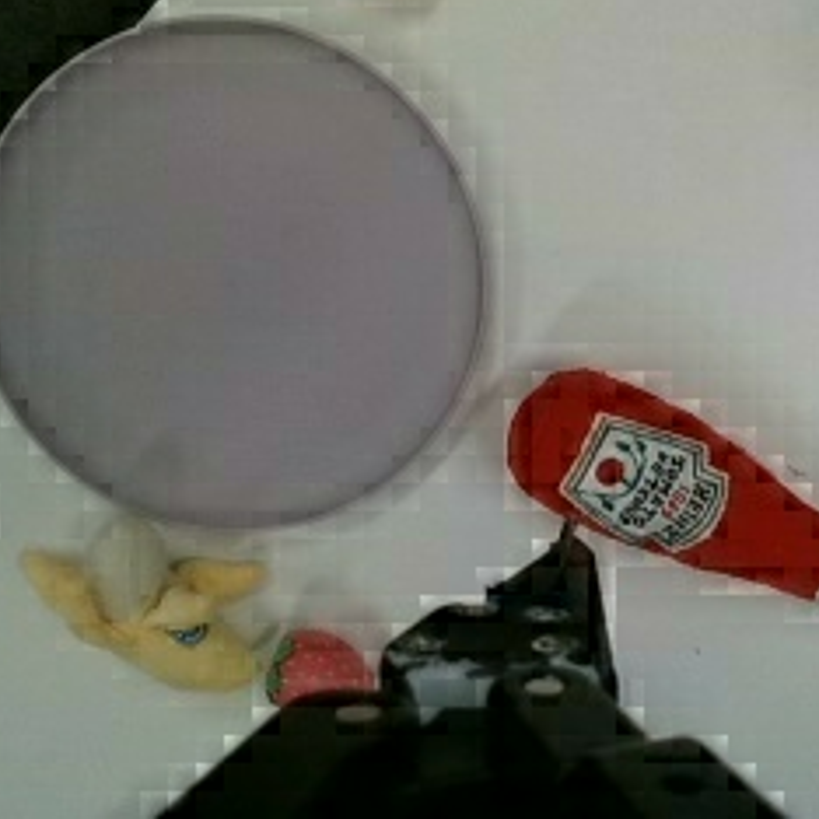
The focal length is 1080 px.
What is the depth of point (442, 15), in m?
0.54
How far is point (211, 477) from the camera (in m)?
0.51
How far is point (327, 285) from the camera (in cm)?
50.8
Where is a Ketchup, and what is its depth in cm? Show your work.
Location: (684, 495)
Edge pixels: (676, 558), (723, 434)
Span in pixels = √((723 - 676)² + (558 - 434)²) = 133 px
Physical span ≈ 6.0 cm
Depth = focal length × physical span / span in pixels = 1080 × 6.0 / 133 = 48.7 cm
